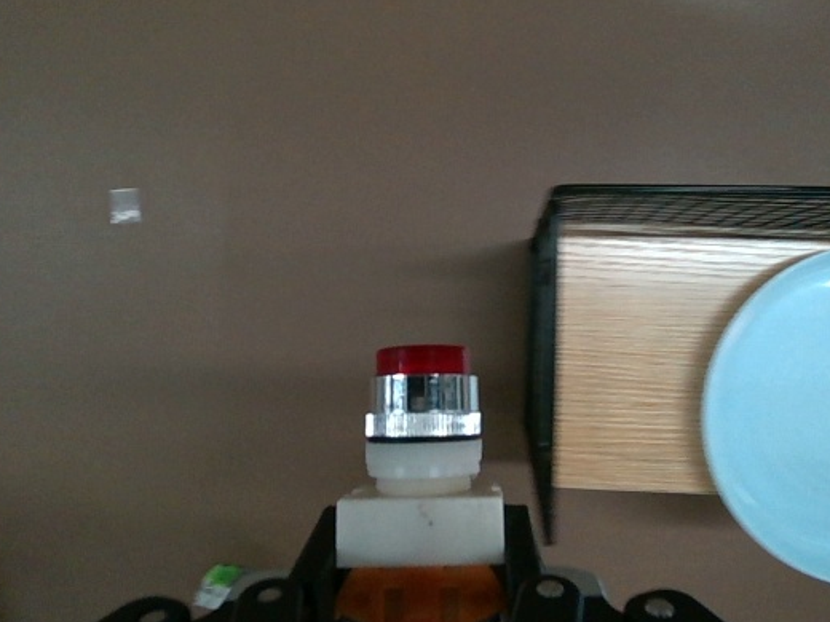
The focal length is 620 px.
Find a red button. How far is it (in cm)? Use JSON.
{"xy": [406, 359], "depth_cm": 15.0}
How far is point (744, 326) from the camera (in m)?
0.340
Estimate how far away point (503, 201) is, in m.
0.510
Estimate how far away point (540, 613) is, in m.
0.108
